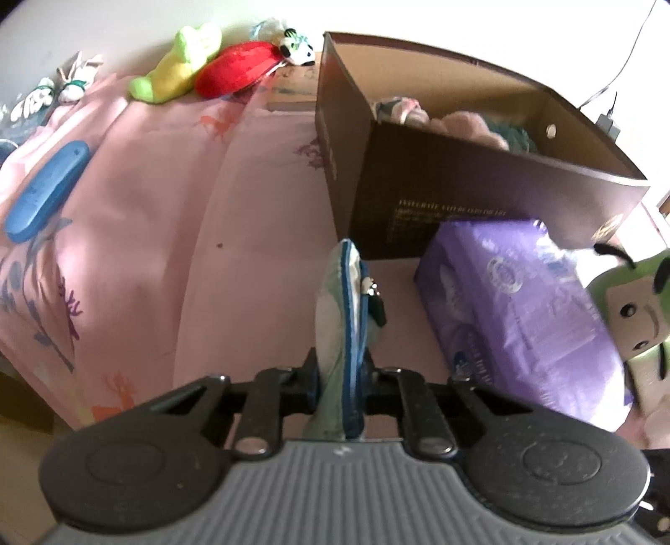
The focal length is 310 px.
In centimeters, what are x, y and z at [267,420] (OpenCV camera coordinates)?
(-1.8, 3.3, 6.8)

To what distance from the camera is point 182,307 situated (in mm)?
188

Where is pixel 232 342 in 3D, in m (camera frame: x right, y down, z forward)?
(-0.066, 0.038, 0.176)

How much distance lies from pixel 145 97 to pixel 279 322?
376 mm

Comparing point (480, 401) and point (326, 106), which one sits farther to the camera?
point (326, 106)

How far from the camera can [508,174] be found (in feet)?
0.464

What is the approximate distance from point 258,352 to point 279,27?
1.515ft

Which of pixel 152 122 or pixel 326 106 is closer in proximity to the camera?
pixel 326 106

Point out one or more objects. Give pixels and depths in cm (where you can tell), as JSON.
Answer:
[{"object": "brown box", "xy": [481, 196], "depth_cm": 15.6}, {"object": "pink sheet", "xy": [166, 209], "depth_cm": 23.5}, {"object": "teal pouch", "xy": [341, 332]}]

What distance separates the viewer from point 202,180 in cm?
26.1

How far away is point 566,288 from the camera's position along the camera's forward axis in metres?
0.153

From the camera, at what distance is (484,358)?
0.147 meters

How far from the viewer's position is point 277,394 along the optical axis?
0.262 feet

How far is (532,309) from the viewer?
0.141m

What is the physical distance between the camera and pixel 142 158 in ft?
0.853

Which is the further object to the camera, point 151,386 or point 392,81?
point 392,81

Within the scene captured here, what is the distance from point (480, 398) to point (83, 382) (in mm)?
262

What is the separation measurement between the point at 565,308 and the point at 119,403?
0.981ft
